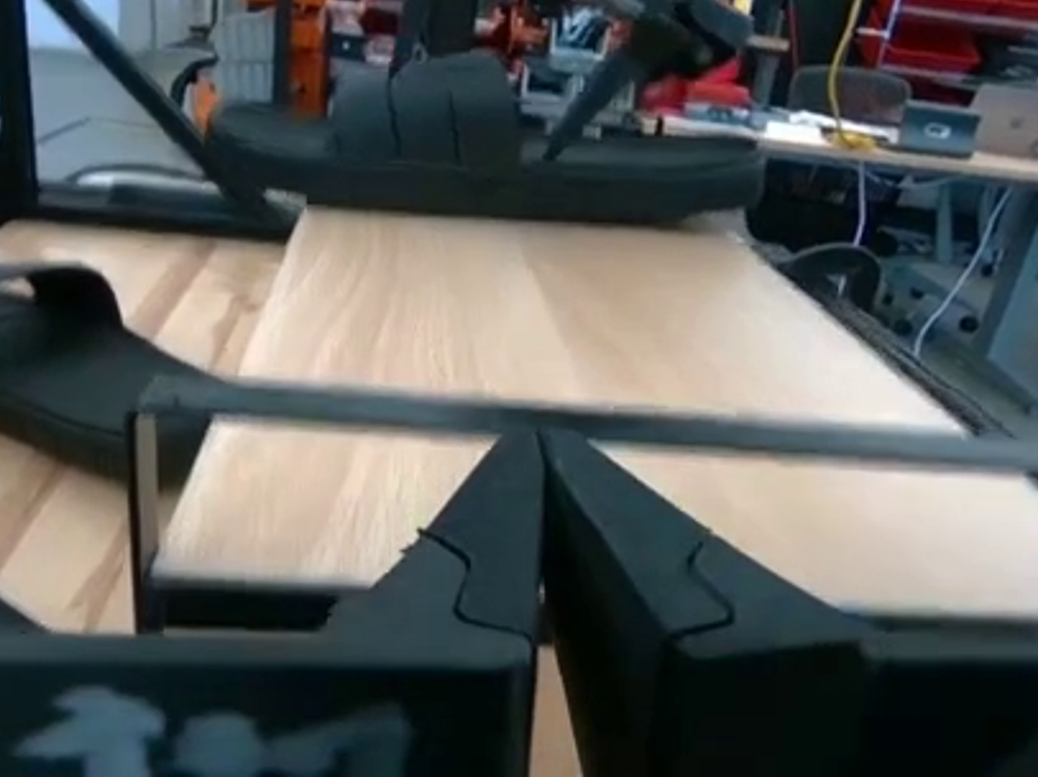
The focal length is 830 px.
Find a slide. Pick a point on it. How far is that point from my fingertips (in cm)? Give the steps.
Where the fingertips would meet: at (536, 458), depth ≈ 10.9 cm
Slide: at (425, 149), depth ≈ 35.1 cm
Ahead = object depth - fingertip depth = 35.1 - 10.9 = 24.2 cm
Right of the fingertips ≈ -2.3 cm
Down from the fingertips ≈ -9.0 cm
Distance = √(ahead² + right² + down²) = √(24.2² + (-2.3)² + (-9.0)²) = 25.9 cm
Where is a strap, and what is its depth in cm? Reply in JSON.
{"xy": [72, 290], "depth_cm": 48.2}
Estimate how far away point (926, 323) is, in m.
2.842
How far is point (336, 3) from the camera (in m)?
2.267
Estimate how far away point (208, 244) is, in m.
0.710
